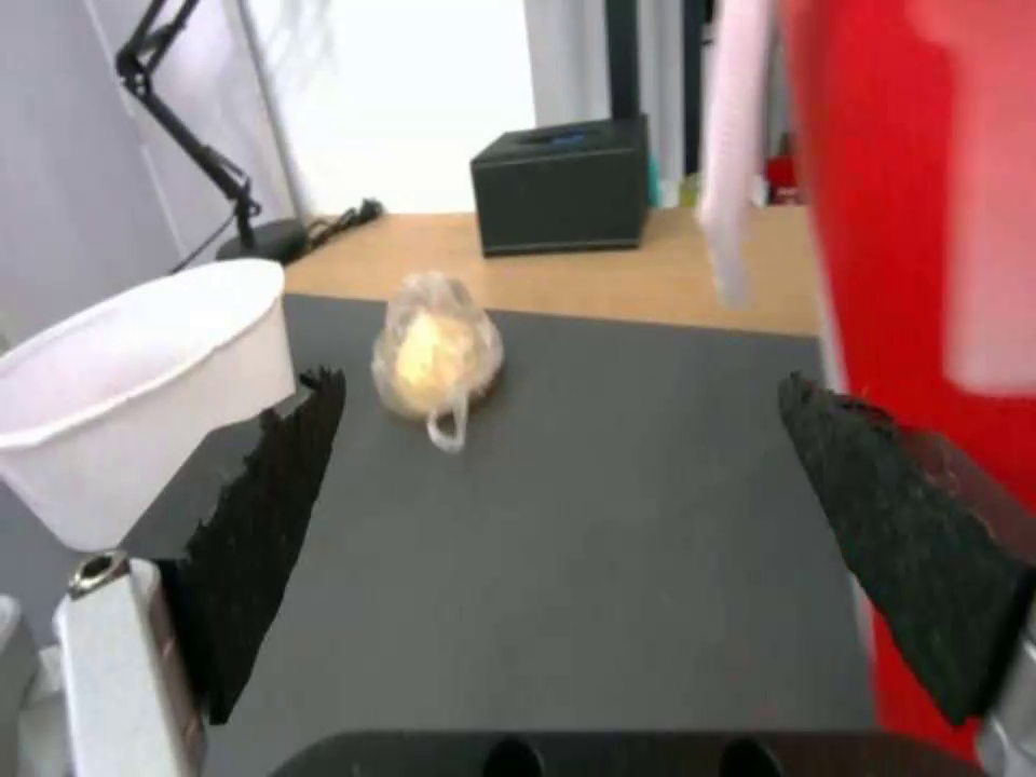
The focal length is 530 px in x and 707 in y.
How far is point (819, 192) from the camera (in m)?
0.162
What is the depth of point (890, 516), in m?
0.089
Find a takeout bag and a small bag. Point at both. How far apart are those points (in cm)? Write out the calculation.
Takeout bag: at (918, 217), depth ≈ 11.7 cm
Small bag: at (437, 351), depth ≈ 42.1 cm
Difference across the image ≈ 15.6 cm
Depth difference = 42.1 − 11.7 = 30.4 cm
Straight-line distance = √(difference across the image² + depth difference²) = √(15.6² + 30.4²) = 34.2 cm
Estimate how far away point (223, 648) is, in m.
0.078
